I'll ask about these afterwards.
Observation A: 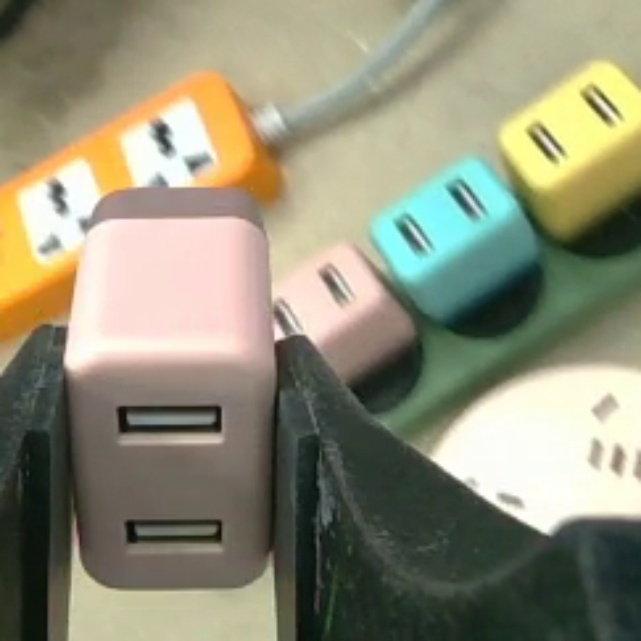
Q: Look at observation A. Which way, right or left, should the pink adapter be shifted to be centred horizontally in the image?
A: right
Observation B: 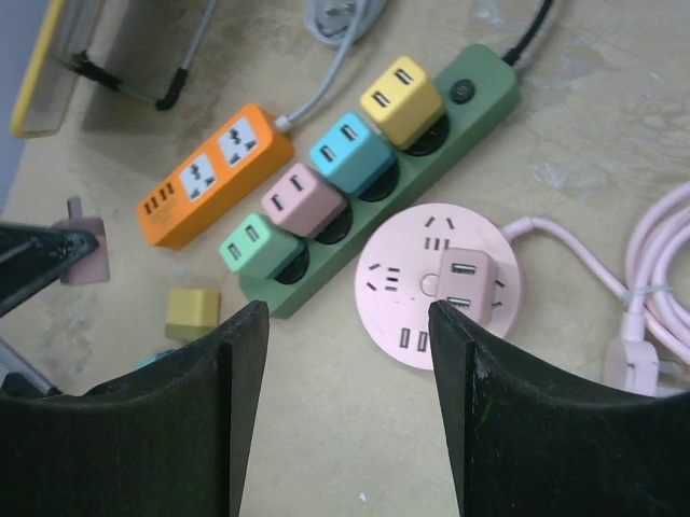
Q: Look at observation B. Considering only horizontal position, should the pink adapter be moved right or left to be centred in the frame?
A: left
